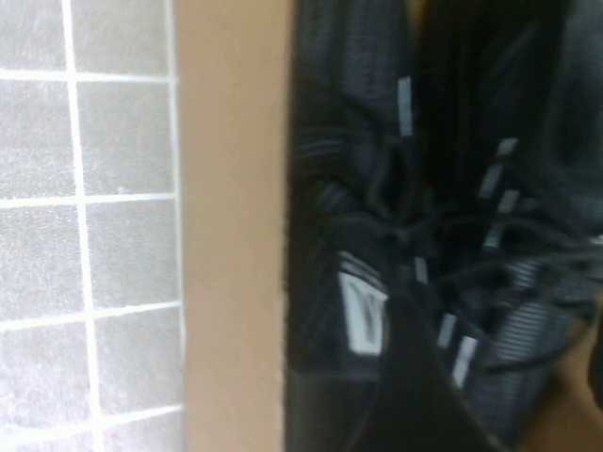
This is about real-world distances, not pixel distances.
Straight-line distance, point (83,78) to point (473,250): 0.18m.
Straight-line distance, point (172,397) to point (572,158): 0.20m.
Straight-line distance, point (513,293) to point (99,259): 0.18m.
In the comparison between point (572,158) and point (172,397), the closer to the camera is point (572,158).
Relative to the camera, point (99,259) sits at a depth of 0.24m.
